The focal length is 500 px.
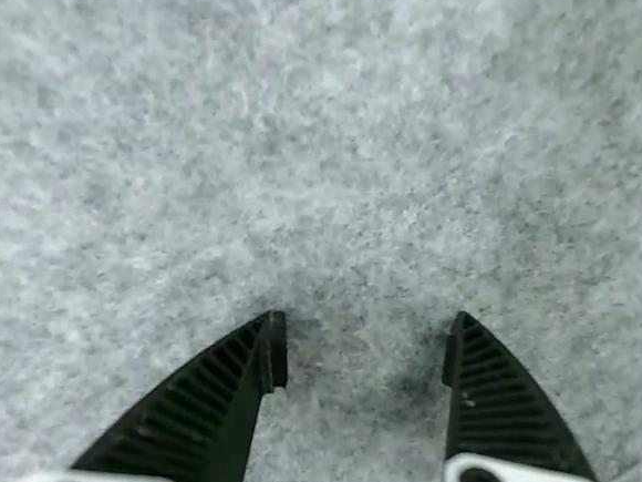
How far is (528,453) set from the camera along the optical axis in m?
0.084

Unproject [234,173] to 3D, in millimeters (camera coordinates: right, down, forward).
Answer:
(-19, -15, 108)

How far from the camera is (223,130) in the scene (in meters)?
0.105

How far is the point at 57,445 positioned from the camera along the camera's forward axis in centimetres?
12.5

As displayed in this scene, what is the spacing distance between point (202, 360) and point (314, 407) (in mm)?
39

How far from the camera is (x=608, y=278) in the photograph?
0.126m

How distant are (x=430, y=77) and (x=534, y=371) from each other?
8.0 cm

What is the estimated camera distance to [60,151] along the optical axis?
103mm

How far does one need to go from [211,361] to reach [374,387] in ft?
0.152

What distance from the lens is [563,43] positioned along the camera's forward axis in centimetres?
10.6

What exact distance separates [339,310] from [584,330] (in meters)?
0.064

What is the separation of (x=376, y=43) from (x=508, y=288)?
6.5 cm

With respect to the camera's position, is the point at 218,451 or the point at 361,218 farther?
the point at 361,218

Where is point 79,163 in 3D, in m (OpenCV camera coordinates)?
(-0.051, -0.016, 0.104)

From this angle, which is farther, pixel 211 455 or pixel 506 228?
pixel 506 228

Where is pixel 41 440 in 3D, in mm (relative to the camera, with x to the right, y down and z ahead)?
(-70, 50, 124)

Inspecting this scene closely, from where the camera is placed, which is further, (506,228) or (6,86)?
(506,228)

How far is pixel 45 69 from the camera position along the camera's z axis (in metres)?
0.098

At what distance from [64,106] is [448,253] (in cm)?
8.9

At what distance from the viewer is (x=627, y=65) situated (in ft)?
0.357

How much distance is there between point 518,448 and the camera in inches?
3.32
